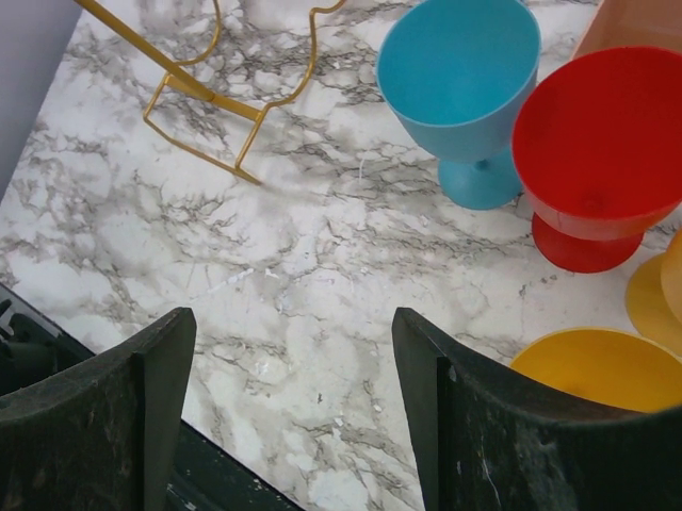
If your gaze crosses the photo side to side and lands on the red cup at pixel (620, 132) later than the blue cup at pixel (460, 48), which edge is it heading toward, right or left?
Right.

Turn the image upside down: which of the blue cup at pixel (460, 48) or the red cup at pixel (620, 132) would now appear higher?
The red cup.

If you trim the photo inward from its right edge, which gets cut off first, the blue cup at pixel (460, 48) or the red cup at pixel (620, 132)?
The red cup.

